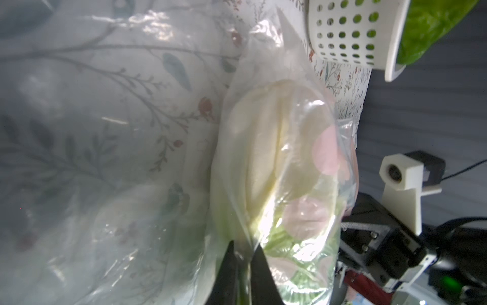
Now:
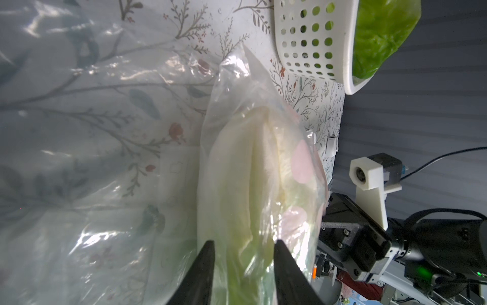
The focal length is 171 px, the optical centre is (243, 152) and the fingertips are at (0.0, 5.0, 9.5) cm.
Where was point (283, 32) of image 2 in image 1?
[319, 9]
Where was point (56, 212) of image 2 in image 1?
[85, 179]
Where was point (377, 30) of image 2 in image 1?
[429, 6]
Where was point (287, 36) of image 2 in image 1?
[323, 13]
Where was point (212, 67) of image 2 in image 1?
[244, 40]
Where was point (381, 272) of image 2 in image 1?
[412, 280]
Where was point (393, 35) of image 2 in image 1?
[449, 11]
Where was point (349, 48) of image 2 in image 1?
[401, 22]
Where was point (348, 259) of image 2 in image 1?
[373, 263]
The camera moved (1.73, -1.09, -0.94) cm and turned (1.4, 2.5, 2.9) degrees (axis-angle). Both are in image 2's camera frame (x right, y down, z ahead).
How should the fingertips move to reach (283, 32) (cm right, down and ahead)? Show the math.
Same point in image 1: (319, 9)
Lens distortion: small
Corrected for the turn = (319, 9) rotated by (-1.4, -2.5, -2.9) degrees = (302, 15)
Parallax in x = 302 - 283 = 19 px
Pixels from centre = 302 - 243 = 59 px
Depth = (focal length · move right - pixels from centre · move ahead) / parallax = (171 · 1.73 - 59 · (-0.94)) / 19 = (295.83 - (-55.46)) / 19 = 351.29 / 19 = 18.5 cm
Right of the camera ≈ 4.4 cm
Down from the camera ≈ -12.1 cm
From the fingertips = (right, down, depth) - fingertips = (4.4, -12.1, 18.5) - (0.0, 5.0, 9.5) = (4.4, -17.1, 9.0) cm
If I closed now, would that point be between the fingertips? no
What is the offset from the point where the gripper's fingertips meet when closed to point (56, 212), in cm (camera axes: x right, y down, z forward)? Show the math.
Same point in image 1: (85, 179)
Lens distortion: small, but non-square pixels can throw off triangulation
Depth by eye ≈ 8.7 cm
Right of the camera = (x - centre x) · depth / focal length = (56 - 243) · 8.7 / 171 = -9.5 cm
Down from the camera = (y - centre y) · depth / focal length = (212 - 152) · 8.7 / 171 = 3.1 cm
From the fingertips = (right, down, depth) - fingertips = (-9.5, 3.1, 8.7) - (0.0, 5.0, 9.5) = (-9.5, -1.9, -0.8) cm
If I closed now, would that point be between the fingertips? no
